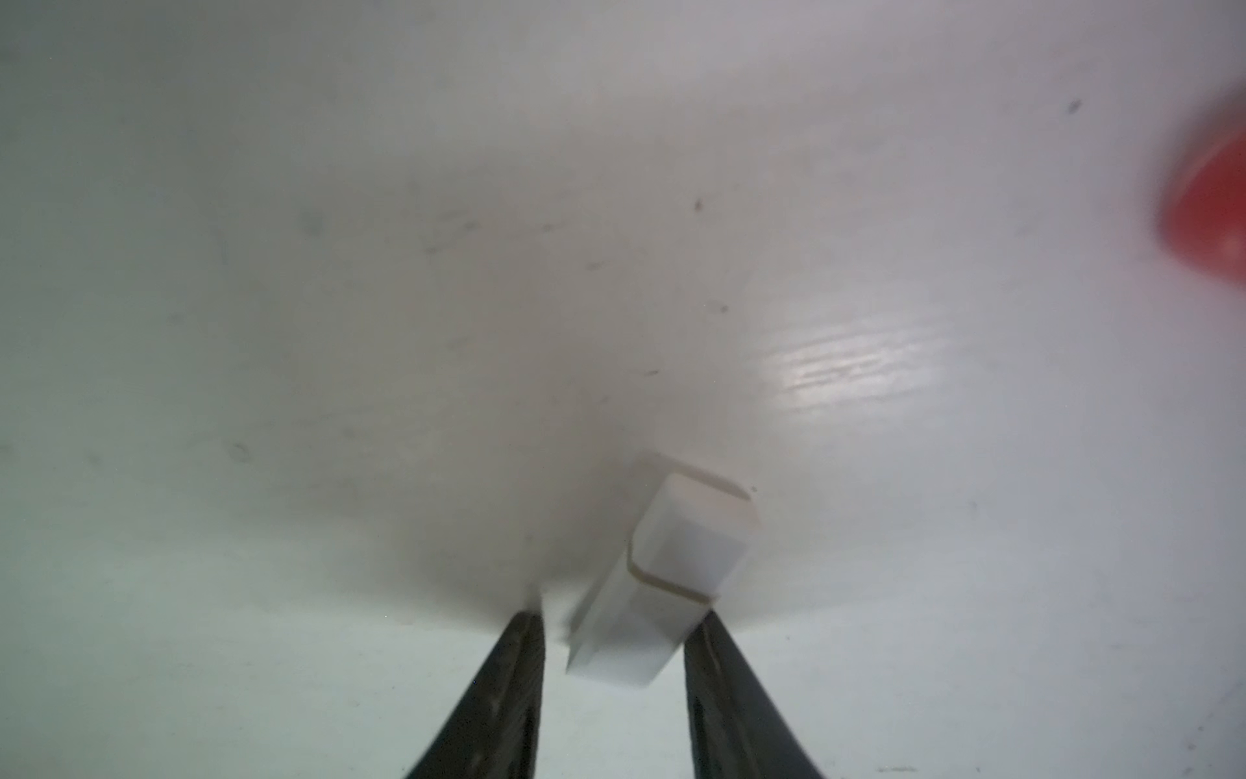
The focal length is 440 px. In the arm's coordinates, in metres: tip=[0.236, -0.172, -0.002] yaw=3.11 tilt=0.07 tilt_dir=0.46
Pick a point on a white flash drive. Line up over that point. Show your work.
White flash drive: pixel (667, 567)
Where the gripper would land: (619, 631)
Error right in the image ≈ 0.008 m
Error up in the image ≈ 0.028 m
Image right, in the arm's axes = (cos(yaw), sin(yaw)) = (cos(3.11), sin(3.11)) = (-1.000, 0.032)
Image up, in the arm's axes = (-sin(yaw), cos(yaw)) = (-0.032, -1.000)
Move = error right × image right + error up × image up = 0.008 × (-1.000, 0.032) + 0.028 × (-0.032, -1.000) = (-0.009, -0.028) m
Goal = tip + move = (0.236, -0.172) + (-0.009, -0.028) = (0.227, -0.200) m
Distance to move = √((-0.009)² + (-0.028)²) = 0.029 m
Lined up before the move (within 0.02 m)? 0.029 ≥ 0.02, so no
